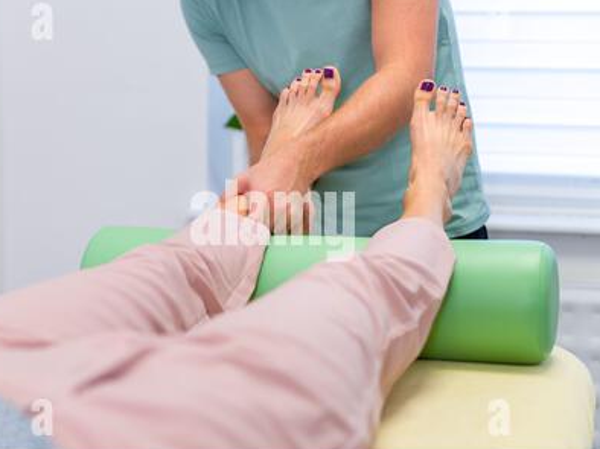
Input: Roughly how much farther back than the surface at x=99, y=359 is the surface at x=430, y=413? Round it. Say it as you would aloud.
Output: Thirty-three centimetres
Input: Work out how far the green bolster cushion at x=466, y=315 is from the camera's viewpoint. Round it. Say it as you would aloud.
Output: Two hundred eight centimetres
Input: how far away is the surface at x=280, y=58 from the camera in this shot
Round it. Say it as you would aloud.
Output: Two hundred fifty-six centimetres
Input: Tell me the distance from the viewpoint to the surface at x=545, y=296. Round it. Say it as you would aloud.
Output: Two hundred six centimetres
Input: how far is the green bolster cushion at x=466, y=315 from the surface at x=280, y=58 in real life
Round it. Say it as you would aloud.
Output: Sixty-eight centimetres
